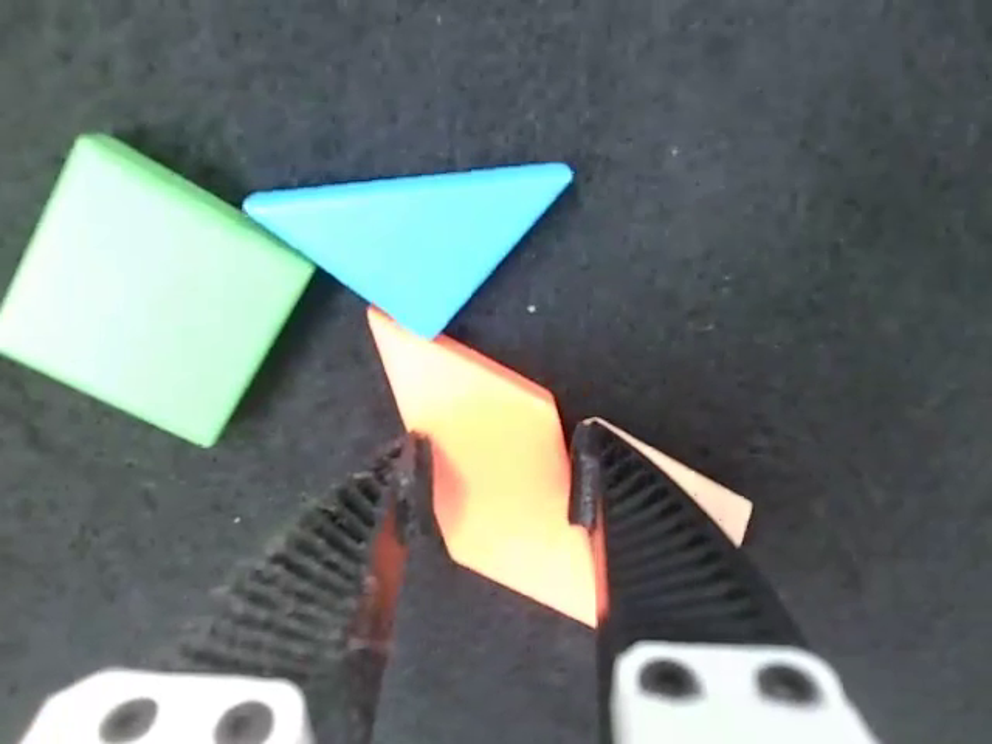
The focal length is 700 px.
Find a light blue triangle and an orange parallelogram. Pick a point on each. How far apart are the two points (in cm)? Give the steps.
Light blue triangle: at (420, 231), depth ≈ 10.4 cm
Orange parallelogram: at (489, 450), depth ≈ 12.1 cm
Gap in the image plane ≈ 3.6 cm
Depth gap = 12.1 − 10.4 = 1.7 cm
Distance = √(gap in the image plane² + depth gap²) = √(3.6² + 1.7²) = 4.0 cm
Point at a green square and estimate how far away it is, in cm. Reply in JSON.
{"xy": [148, 285], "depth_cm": 10.3}
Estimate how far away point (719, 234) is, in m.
0.117
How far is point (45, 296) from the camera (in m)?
0.102
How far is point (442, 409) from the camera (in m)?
0.118
